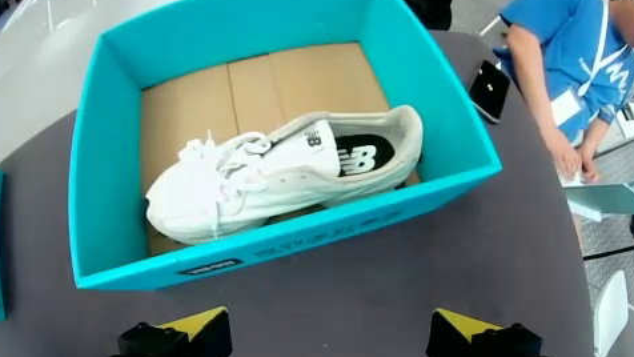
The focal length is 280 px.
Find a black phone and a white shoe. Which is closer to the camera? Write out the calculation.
Black phone: at (488, 91), depth ≈ 40.8 cm
White shoe: at (325, 157), depth ≈ 22.4 cm
Compare the depths: 22.4 < 40.8
Closer: white shoe
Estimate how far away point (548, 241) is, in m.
0.361
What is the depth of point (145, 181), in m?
0.302
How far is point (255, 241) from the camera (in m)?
0.176
